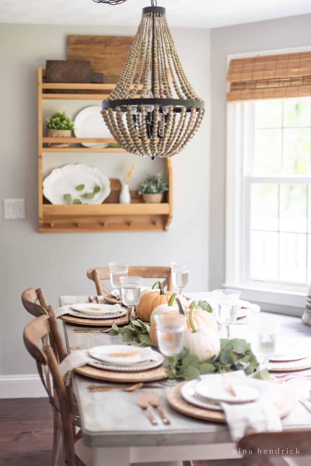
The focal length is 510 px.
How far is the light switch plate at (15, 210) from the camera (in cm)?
347.5
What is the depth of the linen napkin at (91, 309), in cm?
234.6
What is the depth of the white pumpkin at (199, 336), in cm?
160.7
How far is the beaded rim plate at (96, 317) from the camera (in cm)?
226.8
